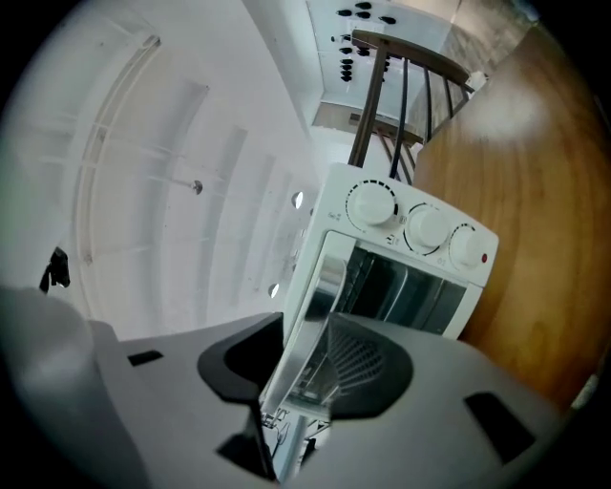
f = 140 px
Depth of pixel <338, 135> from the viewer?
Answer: about 291.5 cm
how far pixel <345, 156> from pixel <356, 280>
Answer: about 418.4 cm
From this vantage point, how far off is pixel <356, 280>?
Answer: about 17.3 cm
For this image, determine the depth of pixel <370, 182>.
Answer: about 12.8 cm
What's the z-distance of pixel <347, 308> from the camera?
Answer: about 18.0 cm
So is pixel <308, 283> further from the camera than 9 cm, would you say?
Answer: yes
